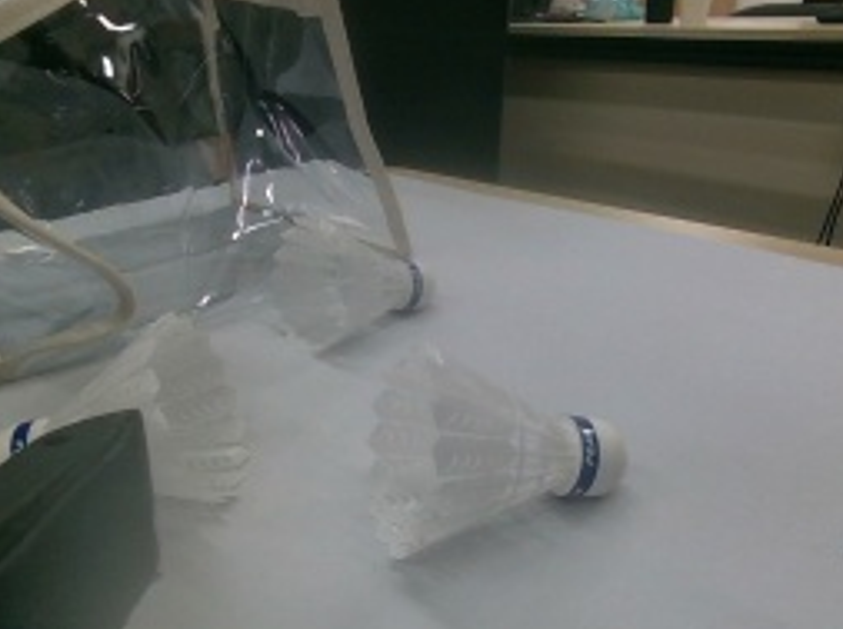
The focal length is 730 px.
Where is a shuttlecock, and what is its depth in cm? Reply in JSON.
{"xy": [474, 454], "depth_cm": 19.6}
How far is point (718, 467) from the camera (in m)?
0.252
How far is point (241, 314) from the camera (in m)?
0.385
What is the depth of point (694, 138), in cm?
162.6
